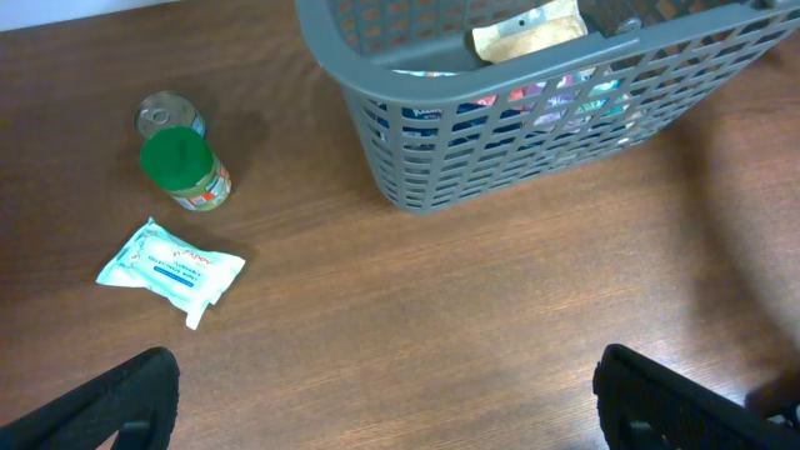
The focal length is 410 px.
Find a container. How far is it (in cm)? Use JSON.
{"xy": [179, 161], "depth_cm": 41.5}
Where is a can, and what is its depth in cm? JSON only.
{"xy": [165, 111], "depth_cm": 49.3}
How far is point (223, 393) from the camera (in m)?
0.408
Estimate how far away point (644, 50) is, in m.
0.235
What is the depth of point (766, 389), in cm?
41.6
